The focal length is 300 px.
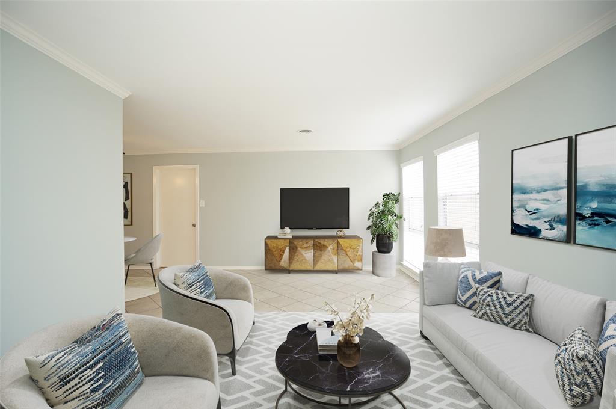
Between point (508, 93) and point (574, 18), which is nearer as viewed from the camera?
point (574, 18)

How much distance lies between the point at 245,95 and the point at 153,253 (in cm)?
323

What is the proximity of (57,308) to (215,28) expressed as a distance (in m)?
2.37

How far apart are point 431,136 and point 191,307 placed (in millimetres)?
4046

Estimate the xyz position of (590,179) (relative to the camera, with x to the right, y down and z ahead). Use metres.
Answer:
(1.90, -0.17, 2.05)

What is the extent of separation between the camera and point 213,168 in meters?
6.37

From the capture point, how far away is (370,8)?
183 centimetres

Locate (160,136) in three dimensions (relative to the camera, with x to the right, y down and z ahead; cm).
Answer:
(-250, -115, 516)

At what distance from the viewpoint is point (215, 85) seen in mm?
2975

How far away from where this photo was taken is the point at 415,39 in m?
2.16

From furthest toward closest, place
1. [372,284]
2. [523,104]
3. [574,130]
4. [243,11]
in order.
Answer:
[372,284], [523,104], [574,130], [243,11]

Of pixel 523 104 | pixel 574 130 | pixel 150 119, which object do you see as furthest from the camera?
pixel 150 119

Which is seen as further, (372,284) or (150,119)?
(372,284)

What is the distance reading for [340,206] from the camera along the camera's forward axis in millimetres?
6262

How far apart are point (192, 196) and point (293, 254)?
2573 mm

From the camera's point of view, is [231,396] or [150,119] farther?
[150,119]

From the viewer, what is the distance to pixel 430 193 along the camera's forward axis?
4699mm

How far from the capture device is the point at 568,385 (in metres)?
1.43

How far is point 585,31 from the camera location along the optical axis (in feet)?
6.73

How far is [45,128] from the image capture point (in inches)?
88.7

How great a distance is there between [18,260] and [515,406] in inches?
124

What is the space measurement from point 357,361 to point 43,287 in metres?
2.28

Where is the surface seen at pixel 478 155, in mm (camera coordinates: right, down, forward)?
(1925, -554, 3439)
